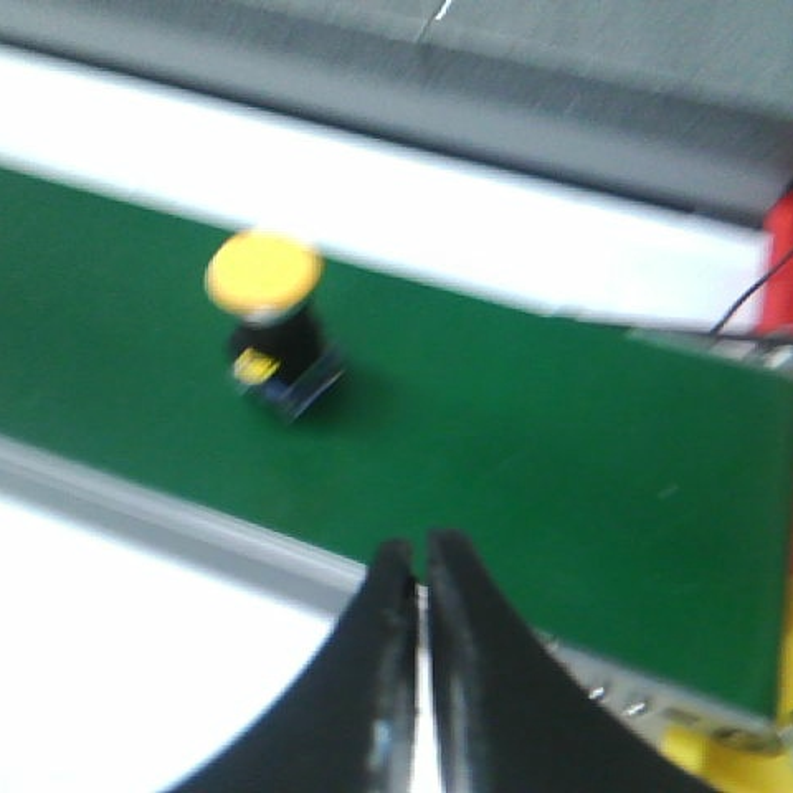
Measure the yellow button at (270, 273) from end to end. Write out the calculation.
Actual size ≈ 3.8 cm
Endpoints: (207, 273), (319, 273)
Size in the image = 319 − 207 = 112 px
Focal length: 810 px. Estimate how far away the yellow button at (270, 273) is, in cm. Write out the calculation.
Distance = focal length × actual size ÷ size in the image = 810 × 3.8 ÷ 112 = 27.5 cm
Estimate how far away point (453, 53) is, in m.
0.465
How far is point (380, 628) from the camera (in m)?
0.086
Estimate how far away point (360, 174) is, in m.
0.526
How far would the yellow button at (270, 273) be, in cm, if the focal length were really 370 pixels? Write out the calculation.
Distance = focal length × actual size ÷ size in the image = 370 × 3.8 ÷ 112 = 12.6 cm
